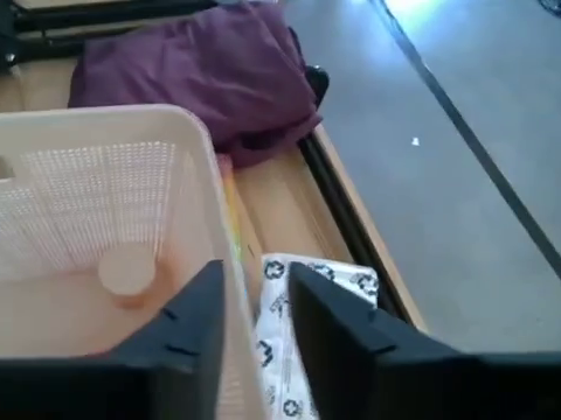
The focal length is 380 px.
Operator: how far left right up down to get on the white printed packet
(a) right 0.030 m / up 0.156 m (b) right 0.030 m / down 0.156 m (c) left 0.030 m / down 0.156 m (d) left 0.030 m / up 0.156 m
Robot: b
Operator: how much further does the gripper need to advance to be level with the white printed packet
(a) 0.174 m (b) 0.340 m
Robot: a
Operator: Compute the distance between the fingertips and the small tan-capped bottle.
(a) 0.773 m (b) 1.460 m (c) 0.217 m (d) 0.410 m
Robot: c
